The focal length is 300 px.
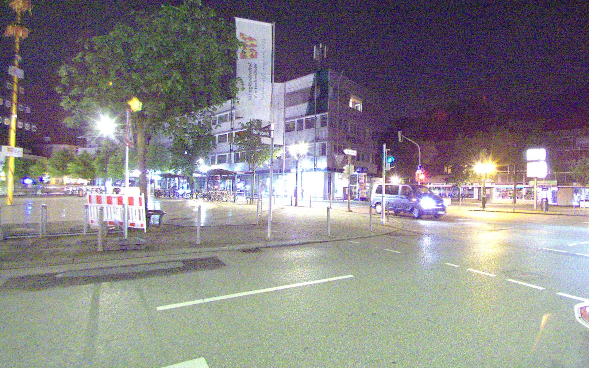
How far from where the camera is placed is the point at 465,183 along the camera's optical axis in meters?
50.2

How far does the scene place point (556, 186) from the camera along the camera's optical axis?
1700 inches

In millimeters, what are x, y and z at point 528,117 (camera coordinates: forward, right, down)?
(38065, 29180, -8315)

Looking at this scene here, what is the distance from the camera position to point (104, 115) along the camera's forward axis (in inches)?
345

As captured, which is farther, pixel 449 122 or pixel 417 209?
pixel 449 122

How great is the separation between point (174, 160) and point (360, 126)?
28145mm

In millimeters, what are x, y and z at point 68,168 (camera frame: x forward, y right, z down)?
(60408, -45569, -3328)

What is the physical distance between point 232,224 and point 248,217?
7.43ft

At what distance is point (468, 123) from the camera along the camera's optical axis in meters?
66.4

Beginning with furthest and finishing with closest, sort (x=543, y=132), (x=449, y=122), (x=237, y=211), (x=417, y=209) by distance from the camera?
(x=449, y=122)
(x=543, y=132)
(x=417, y=209)
(x=237, y=211)

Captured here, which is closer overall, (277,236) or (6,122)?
(277,236)

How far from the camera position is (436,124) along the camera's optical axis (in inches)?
2613

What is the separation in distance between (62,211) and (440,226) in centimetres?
1654

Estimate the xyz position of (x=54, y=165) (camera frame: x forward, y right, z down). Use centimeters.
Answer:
(6262, -5027, -406)

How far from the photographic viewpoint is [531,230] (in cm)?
1131

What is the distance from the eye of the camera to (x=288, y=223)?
11.7m

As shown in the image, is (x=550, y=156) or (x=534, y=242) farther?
(x=550, y=156)

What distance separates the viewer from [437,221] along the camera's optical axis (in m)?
14.4

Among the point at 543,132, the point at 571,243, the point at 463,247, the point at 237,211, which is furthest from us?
the point at 543,132

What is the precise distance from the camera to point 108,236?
7870 millimetres

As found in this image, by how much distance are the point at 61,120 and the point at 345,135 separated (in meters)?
35.7

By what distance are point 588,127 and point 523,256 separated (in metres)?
48.6

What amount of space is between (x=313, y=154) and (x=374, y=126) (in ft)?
45.7
